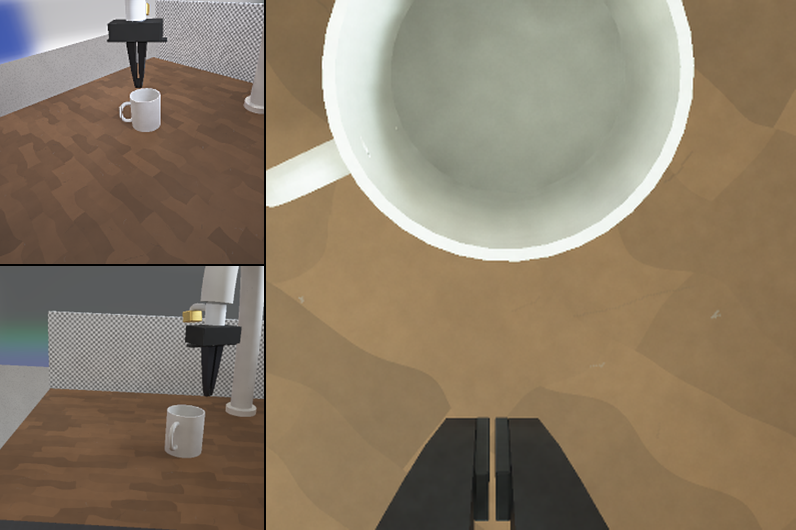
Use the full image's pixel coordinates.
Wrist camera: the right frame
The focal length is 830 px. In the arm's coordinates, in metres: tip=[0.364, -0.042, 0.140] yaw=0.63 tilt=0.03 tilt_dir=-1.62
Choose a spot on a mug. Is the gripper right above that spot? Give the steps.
Mug: at (499, 117)
Where the gripper would land: (500, 257)
Gap right in the image: about 0.000 m
Gap up in the image: about 0.051 m
Image right, in the arm's axes = (cos(yaw), sin(yaw)) = (cos(0.63), sin(0.63)) = (0.808, 0.589)
Image up, in the arm's axes = (-sin(yaw), cos(yaw)) = (-0.589, 0.808)
Move = gap right * image right + gap up * image up = 0.000 * (0.808, 0.589) + 0.051 * (-0.589, 0.808) = (-0.030, 0.041) m
Target = tip + move = (0.364, -0.042) + (-0.030, 0.041) = (0.334, -0.001) m
Distance to move = sqrt((-0.030)^2 + 0.041^2) = 0.051 m
Lined up (within 0.02 m)? 0.051 >= 0.02, so no
